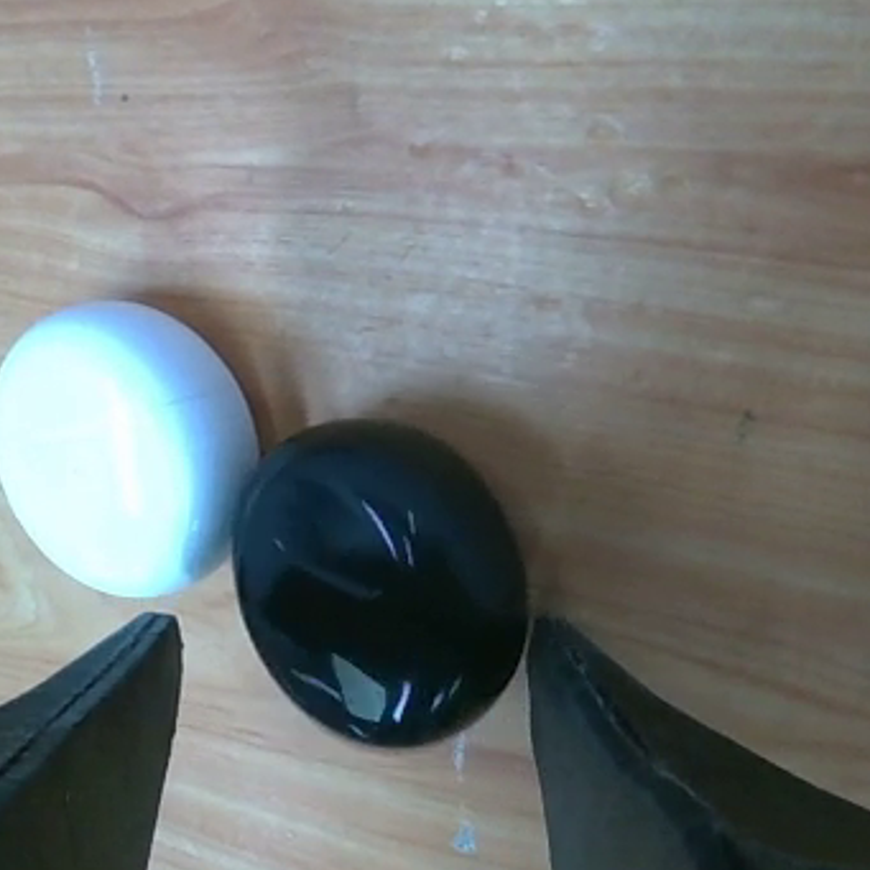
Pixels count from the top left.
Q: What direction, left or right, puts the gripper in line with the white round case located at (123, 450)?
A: left
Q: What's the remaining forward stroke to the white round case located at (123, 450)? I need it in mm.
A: 23 mm
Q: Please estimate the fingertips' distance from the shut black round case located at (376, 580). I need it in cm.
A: 2.0 cm
